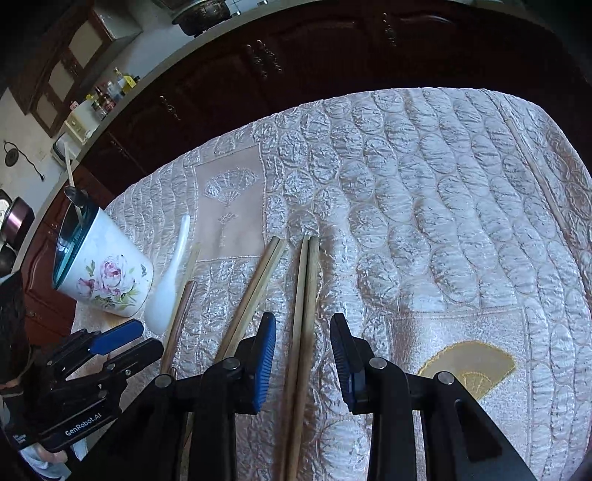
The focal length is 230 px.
Looking from the camera, how much further away is the spot at pixel (252,252) than the spot at pixel (401,340)? Report lengths in millimetres. Roughly is fine.
approx. 78 mm
Is the spot at pixel (357,186) located more distant from the camera compared to the spot at pixel (129,310)? True or false?
false
Please tell me whether the spot at pixel (308,244) or the spot at pixel (465,355) is farther from the camera.
the spot at pixel (308,244)
The spot at pixel (294,269) — depth? Report lengths in millimetres. Roughly is fine.
approx. 179 mm
So how far is the spot at pixel (308,244) from the spot at pixel (357,186)? Report lengths in millimetres. Roughly is fine.
approx. 70 mm
Using depth, how far is the spot at pixel (294,269) from the spot at pixel (465,355)? Report lengths in millimetres. Roughly is fine.
approx. 139 mm
